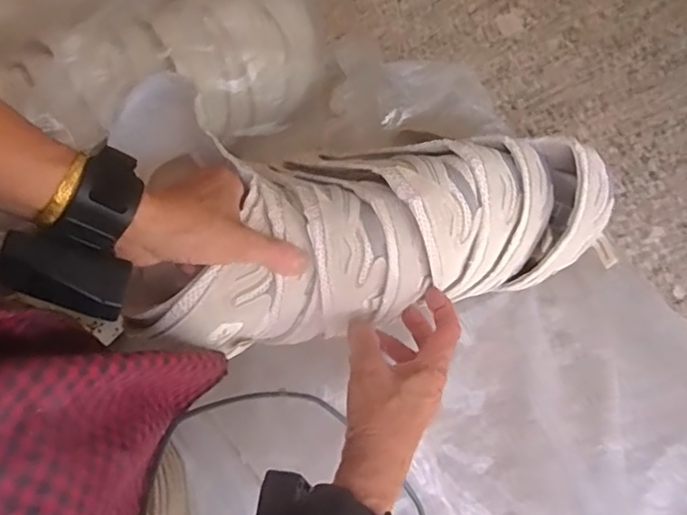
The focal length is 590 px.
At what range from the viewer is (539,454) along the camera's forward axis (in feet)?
1.75

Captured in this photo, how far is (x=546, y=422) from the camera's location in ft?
1.78

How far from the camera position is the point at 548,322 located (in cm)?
58.2

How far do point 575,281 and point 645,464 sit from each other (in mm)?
170

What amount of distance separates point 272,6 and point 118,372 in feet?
1.25

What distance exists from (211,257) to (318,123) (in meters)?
0.26

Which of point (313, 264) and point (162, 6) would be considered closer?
point (313, 264)

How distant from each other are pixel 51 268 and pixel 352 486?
21.4 cm

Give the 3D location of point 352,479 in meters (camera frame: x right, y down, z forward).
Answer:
(0.005, 0.133, 0.355)

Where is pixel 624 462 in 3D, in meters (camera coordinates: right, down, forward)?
(0.241, 0.177, 0.529)

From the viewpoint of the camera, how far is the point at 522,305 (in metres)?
0.58

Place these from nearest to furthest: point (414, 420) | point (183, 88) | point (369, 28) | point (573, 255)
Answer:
point (414, 420)
point (183, 88)
point (573, 255)
point (369, 28)

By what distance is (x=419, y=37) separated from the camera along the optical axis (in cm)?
68.7

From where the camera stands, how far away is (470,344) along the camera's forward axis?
559mm

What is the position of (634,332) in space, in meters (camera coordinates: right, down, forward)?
(0.267, 0.069, 0.566)

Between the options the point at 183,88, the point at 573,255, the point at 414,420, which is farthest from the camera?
the point at 573,255

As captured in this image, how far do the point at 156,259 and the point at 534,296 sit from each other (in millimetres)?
374

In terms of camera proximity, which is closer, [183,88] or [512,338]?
[183,88]

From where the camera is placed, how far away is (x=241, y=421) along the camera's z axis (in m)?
0.52

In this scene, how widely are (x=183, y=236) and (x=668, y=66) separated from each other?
0.60 metres

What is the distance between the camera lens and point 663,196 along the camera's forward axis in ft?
2.08

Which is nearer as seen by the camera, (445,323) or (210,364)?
(210,364)

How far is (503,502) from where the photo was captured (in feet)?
1.71
